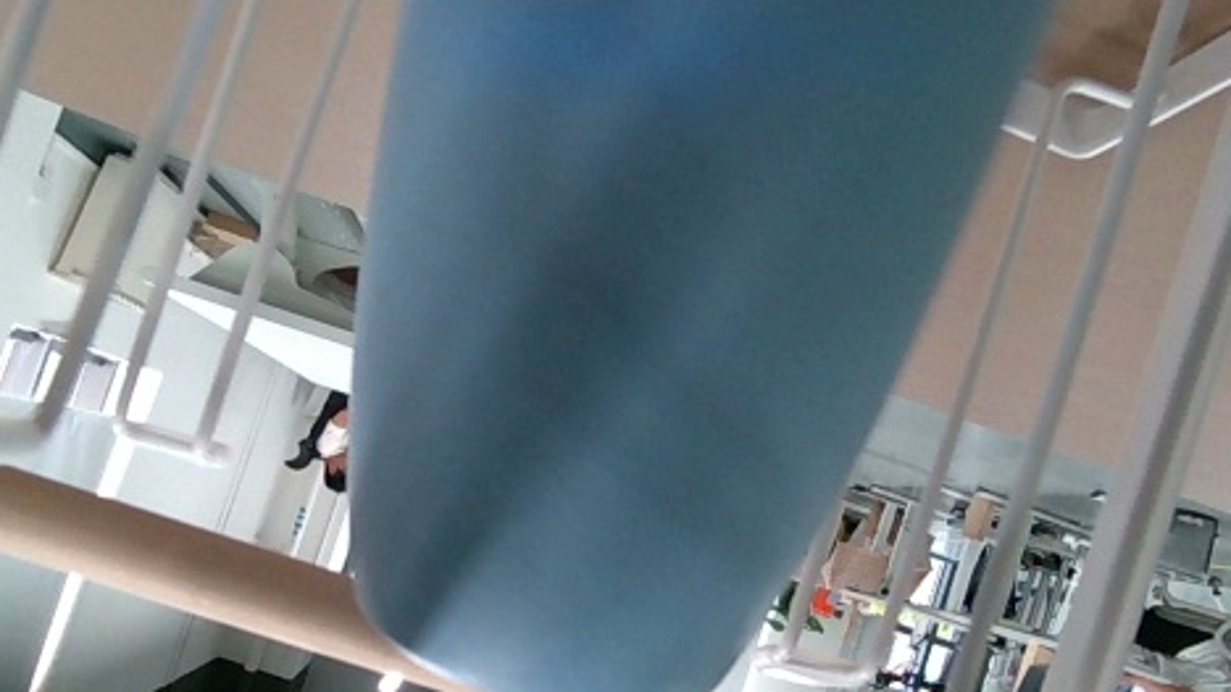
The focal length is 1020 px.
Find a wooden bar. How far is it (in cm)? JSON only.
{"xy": [111, 527], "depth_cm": 16.2}
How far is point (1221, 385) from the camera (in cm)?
42.9
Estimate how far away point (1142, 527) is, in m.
0.153
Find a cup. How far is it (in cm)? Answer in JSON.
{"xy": [690, 259], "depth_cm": 11.2}
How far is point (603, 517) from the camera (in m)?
0.123
